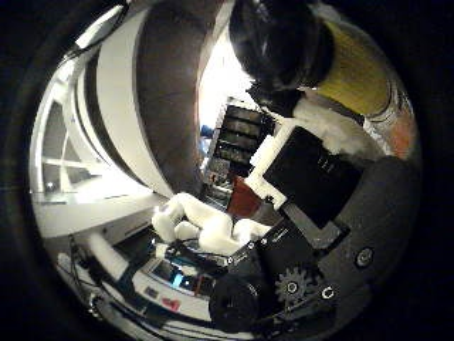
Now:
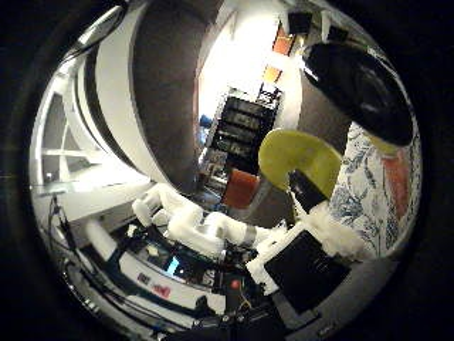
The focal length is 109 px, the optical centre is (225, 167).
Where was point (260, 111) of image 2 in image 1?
[259, 118]
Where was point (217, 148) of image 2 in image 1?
[220, 157]
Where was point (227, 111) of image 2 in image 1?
[227, 120]
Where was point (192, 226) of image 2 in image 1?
[226, 237]
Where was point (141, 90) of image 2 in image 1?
[144, 99]
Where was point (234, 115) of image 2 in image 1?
[235, 123]
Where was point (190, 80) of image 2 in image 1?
[191, 89]
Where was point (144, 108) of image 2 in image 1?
[147, 118]
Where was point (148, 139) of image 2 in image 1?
[151, 150]
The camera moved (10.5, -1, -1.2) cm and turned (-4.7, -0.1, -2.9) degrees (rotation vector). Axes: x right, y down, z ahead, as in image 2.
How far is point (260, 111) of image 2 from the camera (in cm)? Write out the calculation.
In image 1: (259, 118)
Lens distortion: too large to triangulate
Estimated depth ≈ 317.9 cm
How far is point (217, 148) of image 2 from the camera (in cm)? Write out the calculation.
In image 1: (220, 157)
Lens distortion: small
Corrected for the turn = (220, 157) rotated by (4.7, 0.1, 2.9) degrees = (221, 148)
Disparity in x = 221 - 217 = 4 px, too small to triangulate
Estimated depth ≈ 369.7 cm
